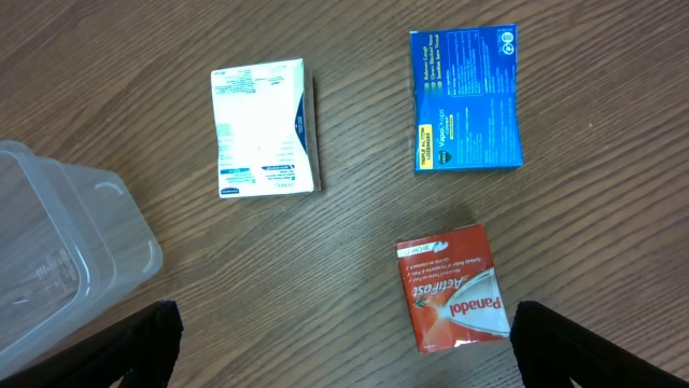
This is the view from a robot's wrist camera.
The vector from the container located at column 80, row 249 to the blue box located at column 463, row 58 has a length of 310 mm.
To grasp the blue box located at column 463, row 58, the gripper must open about 75 mm.
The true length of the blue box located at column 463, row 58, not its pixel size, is 112 mm.
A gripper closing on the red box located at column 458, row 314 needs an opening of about 69 mm.
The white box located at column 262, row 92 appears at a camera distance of 287 mm.
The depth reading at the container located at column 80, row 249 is 234 mm.
